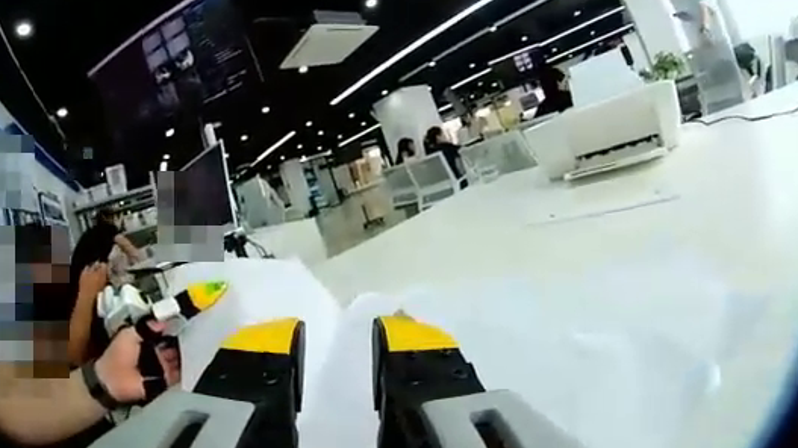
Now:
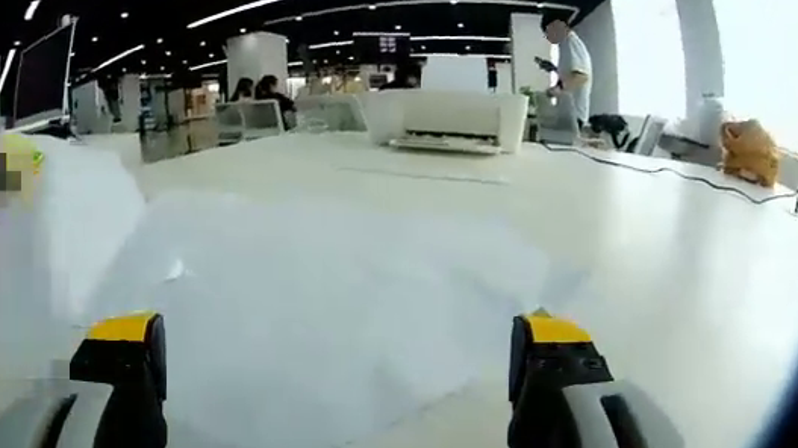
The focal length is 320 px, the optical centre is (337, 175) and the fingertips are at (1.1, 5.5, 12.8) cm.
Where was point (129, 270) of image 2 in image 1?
[339, 389]
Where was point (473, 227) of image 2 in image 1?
[659, 269]
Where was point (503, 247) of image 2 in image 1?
[687, 287]
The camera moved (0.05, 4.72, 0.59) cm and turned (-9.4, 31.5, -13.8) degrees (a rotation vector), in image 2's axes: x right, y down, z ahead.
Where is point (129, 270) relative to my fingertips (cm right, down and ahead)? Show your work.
Same point in image 1: (339, 389)
Lens distortion: too large to triangulate
Depth ≈ 20.8 cm
Right of the camera ≈ -16.6 cm
Down from the camera ≈ 7.6 cm
From the fingertips = (right, down, depth) - fingertips = (-16.6, 7.6, 20.8) - (1.1, 5.5, 12.8) = (-17.7, 2.1, 8.0) cm
Between the fingers? no
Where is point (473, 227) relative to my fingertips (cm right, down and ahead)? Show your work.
Same point in image 1: (659, 269)
Lens distortion: too large to triangulate
Depth ≈ 29.3 cm
Right of the camera ≈ 13.4 cm
Down from the camera ≈ 5.2 cm
From the fingertips = (right, down, depth) - fingertips = (13.4, 5.2, 29.3) - (1.1, 5.5, 12.8) = (12.3, -0.3, 16.5) cm
Between the fingers? no
